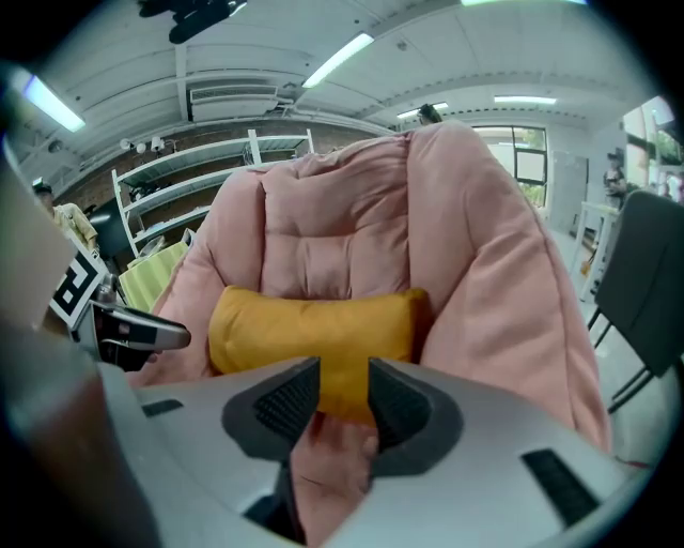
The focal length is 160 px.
am i right that the chair at (x=480, y=258) is further from camera than the spot at (x=393, y=131)
no
quick q: the spot at (x=229, y=234) farther from cam than the pillow at (x=309, y=325)?
yes
ok so the spot at (x=475, y=363) and the spot at (x=232, y=354), which one is further away from the camera in this shot
the spot at (x=232, y=354)
From the camera, how far is the spot at (x=205, y=200) in inches?
roughly 77.1 inches
distance camera the spot at (x=199, y=314)
Give it in inches.
roughly 9.8 inches
